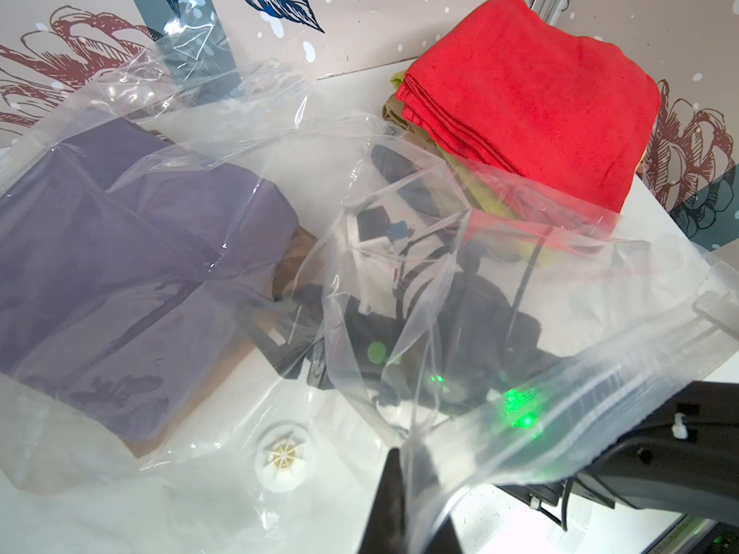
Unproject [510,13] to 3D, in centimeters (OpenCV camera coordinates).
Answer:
(17.0, -29.4, 37.0)

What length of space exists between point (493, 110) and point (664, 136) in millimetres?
399

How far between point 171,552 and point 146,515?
0.038 m

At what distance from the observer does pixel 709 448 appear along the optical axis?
0.386ft

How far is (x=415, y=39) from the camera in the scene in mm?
584

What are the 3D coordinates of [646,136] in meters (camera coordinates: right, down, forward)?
(0.334, -0.159, 0.356)

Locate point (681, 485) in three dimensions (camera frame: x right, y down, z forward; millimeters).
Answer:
(131, 82, 122)

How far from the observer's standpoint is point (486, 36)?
1.151ft

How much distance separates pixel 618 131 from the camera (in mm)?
340

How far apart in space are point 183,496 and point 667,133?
0.791 metres

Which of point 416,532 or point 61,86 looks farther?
point 61,86

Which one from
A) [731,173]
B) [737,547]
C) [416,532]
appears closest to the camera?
[416,532]

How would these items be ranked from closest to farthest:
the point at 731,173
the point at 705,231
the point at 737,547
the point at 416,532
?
the point at 416,532 < the point at 737,547 < the point at 731,173 < the point at 705,231

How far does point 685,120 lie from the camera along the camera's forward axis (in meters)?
0.454

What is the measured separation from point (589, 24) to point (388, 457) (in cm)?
76.3

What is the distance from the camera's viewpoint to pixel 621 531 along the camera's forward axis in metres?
0.315

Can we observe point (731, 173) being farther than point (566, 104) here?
Yes

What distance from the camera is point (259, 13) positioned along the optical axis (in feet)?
1.554

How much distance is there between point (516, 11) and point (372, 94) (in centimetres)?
23.3

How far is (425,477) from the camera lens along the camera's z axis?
0.256ft

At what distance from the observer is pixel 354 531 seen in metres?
0.316

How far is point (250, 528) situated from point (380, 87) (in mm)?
570

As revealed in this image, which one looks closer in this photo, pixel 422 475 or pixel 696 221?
pixel 422 475
